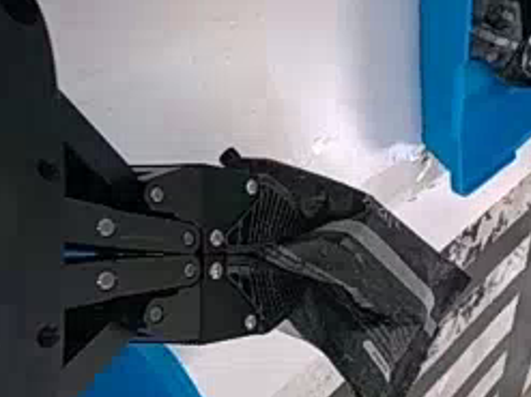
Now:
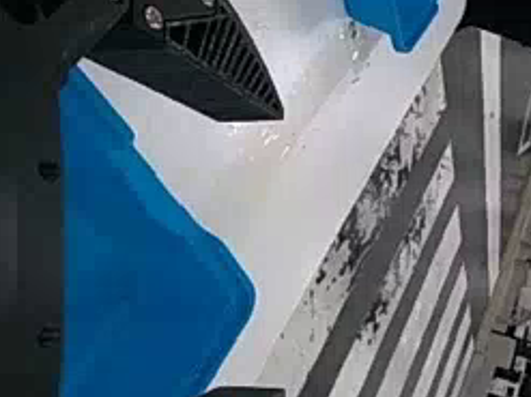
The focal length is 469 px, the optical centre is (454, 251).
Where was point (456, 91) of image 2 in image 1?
out of view
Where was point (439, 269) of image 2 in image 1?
[480, 347]
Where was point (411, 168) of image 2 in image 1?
[484, 248]
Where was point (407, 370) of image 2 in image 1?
out of view
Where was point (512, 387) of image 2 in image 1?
out of view
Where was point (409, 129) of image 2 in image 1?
[494, 213]
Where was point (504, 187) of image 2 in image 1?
out of view
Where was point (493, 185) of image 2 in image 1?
out of view
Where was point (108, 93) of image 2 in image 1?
hidden
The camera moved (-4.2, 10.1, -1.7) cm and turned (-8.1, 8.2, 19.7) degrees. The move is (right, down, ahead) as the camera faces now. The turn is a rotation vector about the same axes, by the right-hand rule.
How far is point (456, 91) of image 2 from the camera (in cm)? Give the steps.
In image 1: out of view, so can't triangulate
Estimated depth: about 339.2 cm
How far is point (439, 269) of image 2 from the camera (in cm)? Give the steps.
In image 1: (480, 347)
Lens distortion: small
With the camera's turn undone = (480, 347) rotated by (8.1, -8.2, -19.7) degrees = (433, 278)
Shift in y = 278 - 269 = 9 px, too small to triangulate
Estimated depth: about 406.3 cm
